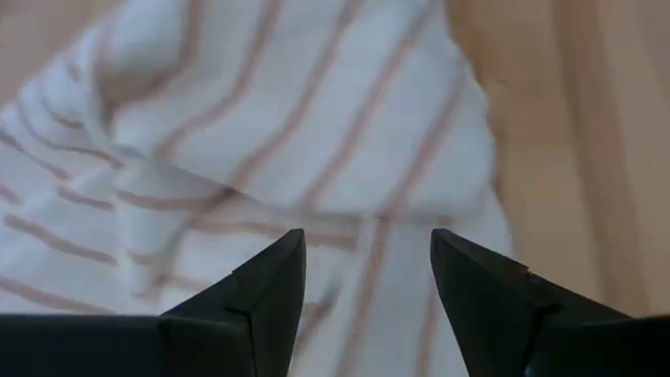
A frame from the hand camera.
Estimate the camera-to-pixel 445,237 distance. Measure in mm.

Somewhere near 99 mm.

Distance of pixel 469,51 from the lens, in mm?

It's about 215 mm away.

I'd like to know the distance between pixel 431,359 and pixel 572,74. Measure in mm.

~179 mm

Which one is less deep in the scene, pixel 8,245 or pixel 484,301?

Pixel 484,301 sits closer.

